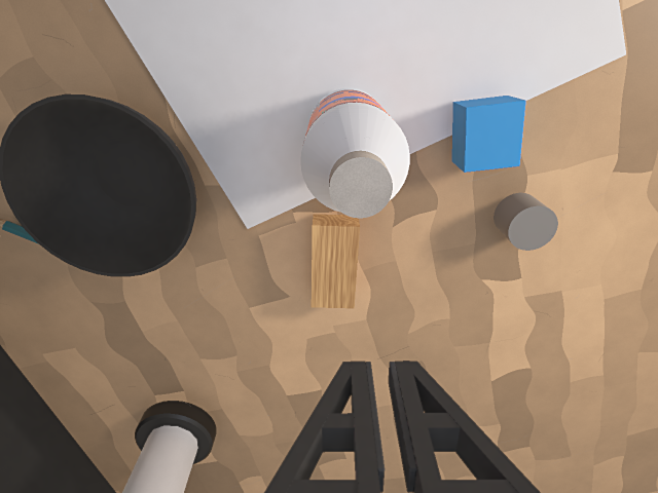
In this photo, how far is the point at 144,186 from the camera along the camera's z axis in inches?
13.62

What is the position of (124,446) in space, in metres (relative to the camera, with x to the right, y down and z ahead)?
(-0.255, 0.249, 0.501)

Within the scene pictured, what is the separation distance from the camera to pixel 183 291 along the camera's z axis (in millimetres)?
400

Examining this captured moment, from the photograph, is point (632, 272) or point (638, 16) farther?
point (632, 272)

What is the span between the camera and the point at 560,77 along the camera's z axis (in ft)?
1.021

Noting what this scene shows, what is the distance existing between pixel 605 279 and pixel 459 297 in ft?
0.465

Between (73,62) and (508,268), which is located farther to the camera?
(508,268)

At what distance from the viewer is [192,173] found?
347mm

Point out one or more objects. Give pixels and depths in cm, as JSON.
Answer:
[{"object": "bowl", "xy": [98, 185], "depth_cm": 34.5}, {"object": "cylinder", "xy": [525, 221], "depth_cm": 33.0}, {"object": "bottle", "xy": [358, 168], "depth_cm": 18.5}, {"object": "block", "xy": [487, 133], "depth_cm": 29.6}]

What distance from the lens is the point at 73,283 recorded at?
0.396 m

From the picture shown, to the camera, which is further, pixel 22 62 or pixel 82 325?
pixel 82 325

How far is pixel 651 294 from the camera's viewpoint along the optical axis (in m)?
0.401

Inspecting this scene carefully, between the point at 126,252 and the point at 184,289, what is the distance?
0.072 meters

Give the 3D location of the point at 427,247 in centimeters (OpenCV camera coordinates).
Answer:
(9.2, 0.0, 37.8)

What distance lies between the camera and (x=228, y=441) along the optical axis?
0.497 metres

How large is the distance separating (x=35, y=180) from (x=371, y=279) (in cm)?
29.6

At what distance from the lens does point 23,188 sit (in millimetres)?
309

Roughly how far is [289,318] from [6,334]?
0.300m
